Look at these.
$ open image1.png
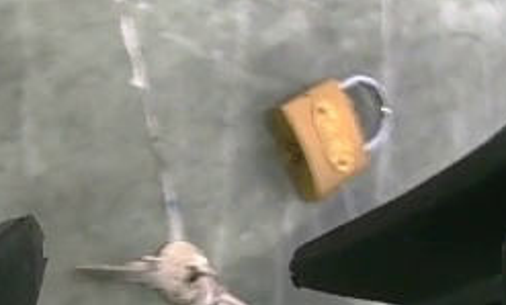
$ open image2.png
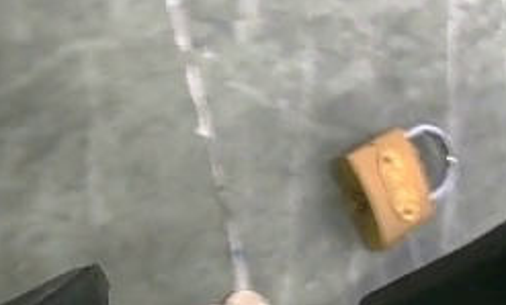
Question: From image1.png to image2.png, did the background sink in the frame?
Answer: yes

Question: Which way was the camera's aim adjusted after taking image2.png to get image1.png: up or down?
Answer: down

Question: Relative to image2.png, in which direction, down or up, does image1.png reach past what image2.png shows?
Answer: down

